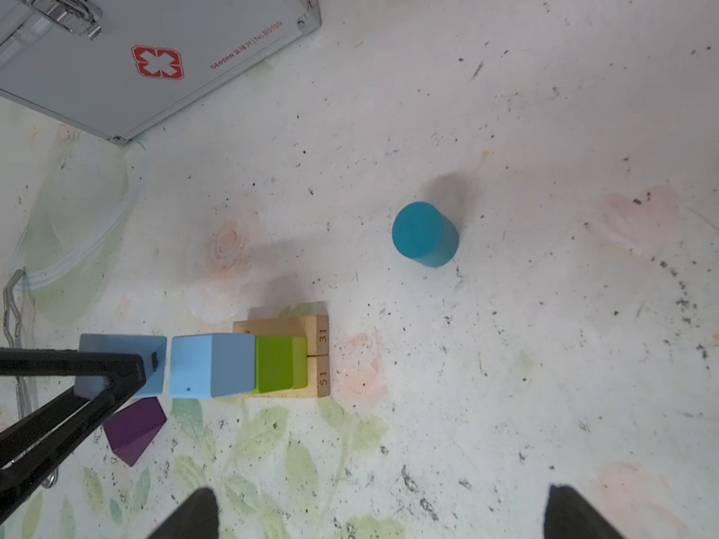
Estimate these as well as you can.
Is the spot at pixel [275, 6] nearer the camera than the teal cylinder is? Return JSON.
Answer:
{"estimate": false}
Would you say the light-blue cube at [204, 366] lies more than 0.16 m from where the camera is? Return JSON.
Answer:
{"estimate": true}
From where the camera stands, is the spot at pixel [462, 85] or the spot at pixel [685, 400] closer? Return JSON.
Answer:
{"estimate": "spot at pixel [685, 400]"}
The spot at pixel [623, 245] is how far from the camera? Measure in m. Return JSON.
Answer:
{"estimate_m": 0.19}
